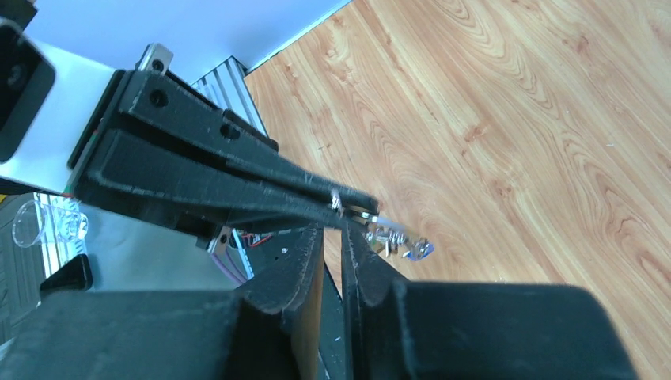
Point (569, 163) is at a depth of 43.5 cm.
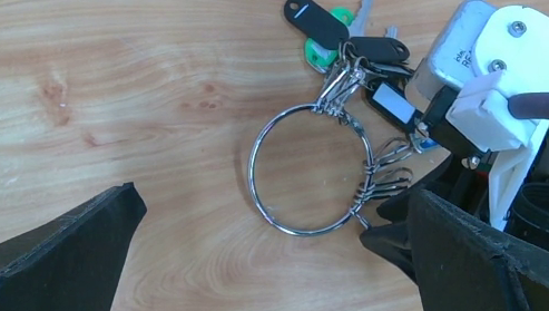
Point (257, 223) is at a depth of 30.3 cm.
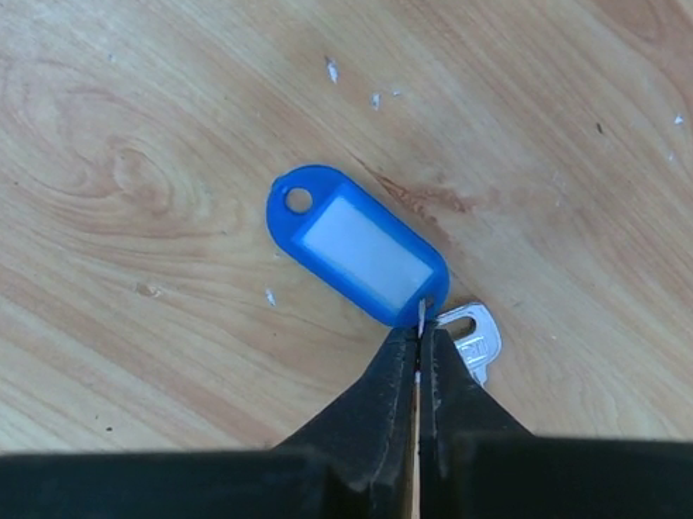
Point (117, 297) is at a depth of 14.5 cm.
